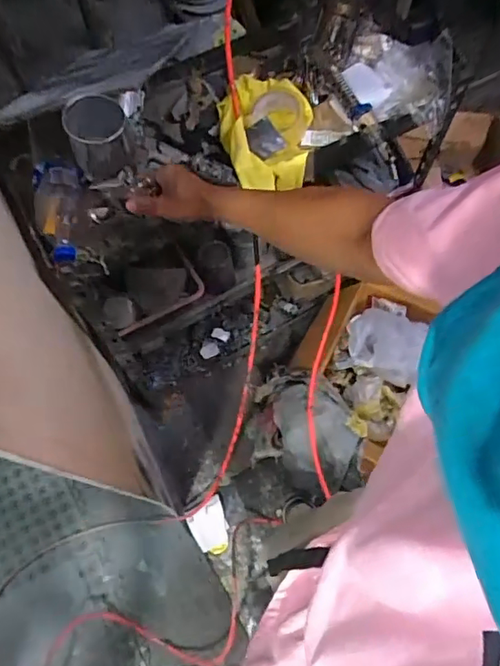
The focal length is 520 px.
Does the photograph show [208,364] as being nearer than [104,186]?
No

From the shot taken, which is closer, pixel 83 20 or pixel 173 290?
pixel 173 290

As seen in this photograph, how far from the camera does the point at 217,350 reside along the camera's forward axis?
147.0 centimetres

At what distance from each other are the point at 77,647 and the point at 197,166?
3.832ft

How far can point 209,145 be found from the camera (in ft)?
2.973

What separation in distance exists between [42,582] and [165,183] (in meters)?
1.089

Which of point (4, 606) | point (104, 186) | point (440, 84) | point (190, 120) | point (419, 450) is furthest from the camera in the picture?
point (4, 606)

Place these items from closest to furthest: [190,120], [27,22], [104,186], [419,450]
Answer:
1. [419,450]
2. [104,186]
3. [190,120]
4. [27,22]

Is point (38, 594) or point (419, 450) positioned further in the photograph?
point (38, 594)

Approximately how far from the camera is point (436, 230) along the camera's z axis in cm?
35.5

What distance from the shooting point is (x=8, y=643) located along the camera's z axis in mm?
1258

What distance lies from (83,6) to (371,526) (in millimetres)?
1293

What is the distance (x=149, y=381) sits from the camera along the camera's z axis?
1.420 m

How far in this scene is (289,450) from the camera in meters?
1.018

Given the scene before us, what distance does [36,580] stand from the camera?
4.210ft

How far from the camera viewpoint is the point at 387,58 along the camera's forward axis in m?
0.896

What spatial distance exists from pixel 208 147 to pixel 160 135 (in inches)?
3.70

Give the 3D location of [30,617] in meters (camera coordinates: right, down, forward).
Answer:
(-0.539, 0.697, 1.274)

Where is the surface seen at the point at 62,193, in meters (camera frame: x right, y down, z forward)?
(-0.290, -0.216, 0.798)

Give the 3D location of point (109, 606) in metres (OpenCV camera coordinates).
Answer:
(-0.345, 0.673, 1.274)

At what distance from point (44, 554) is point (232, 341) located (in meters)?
0.727

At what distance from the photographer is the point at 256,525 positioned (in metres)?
1.328

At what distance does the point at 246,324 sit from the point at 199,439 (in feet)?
1.142
